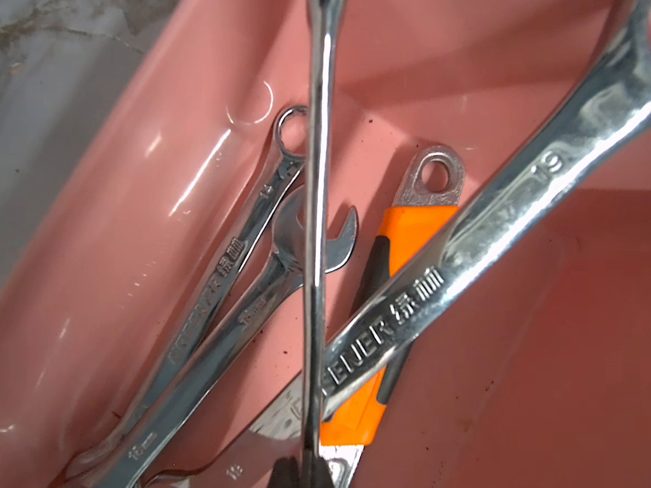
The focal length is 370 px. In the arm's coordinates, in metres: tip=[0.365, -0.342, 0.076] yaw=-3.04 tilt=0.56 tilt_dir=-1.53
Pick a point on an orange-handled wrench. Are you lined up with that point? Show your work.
Orange-handled wrench: pixel (422, 209)
Where the gripper would land: (298, 429)
Offset right in the image ≈ 0.049 m
Offset up in the image ≈ 0.074 m
Image right, in the arm's axes = (cos(yaw), sin(yaw)) = (cos(-3.04), sin(-3.04)) = (-0.995, -0.101)
Image up, in the arm's axes = (-sin(yaw), cos(yaw)) = (0.101, -0.995)
Move = offset right * image right + offset up * image up = 0.049 * (-0.995, -0.101) + 0.074 * (0.101, -0.995) = (-0.041, -0.079) m
New position = tip + move = (0.365, -0.342) + (-0.041, -0.079) = (0.324, -0.421) m
Length of the move = sqrt((-0.041)^2 + (-0.079)^2) = 0.089 m
Lined up (within 0.02 m)? 0.089 >= 0.02, so no
